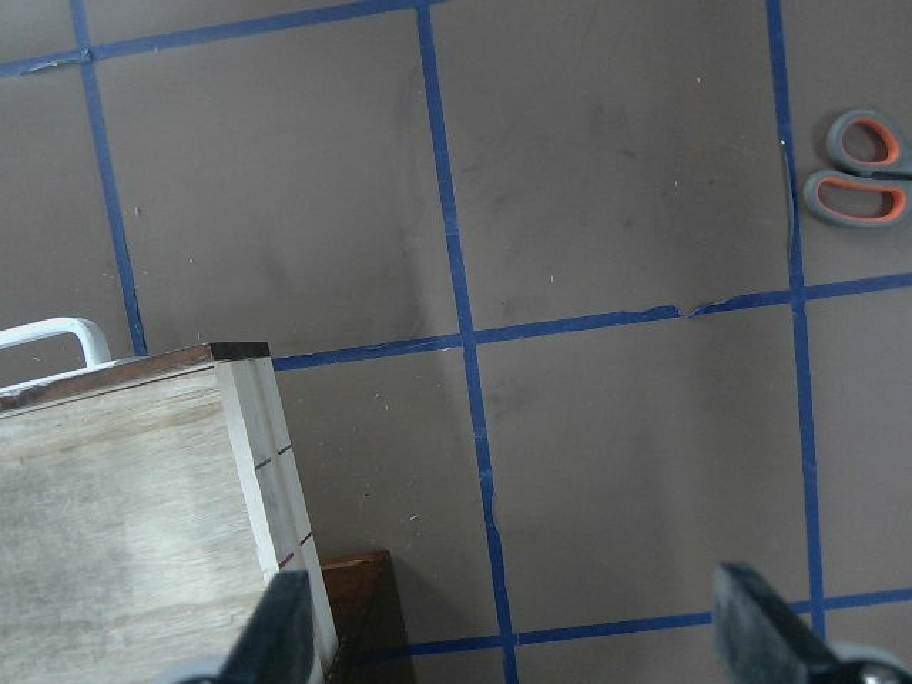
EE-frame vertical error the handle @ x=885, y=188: up by 13.4 centimeters
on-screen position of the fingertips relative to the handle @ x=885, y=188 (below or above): below
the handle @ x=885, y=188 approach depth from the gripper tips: 31.5 centimeters
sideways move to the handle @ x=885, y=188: right by 28.1 centimeters
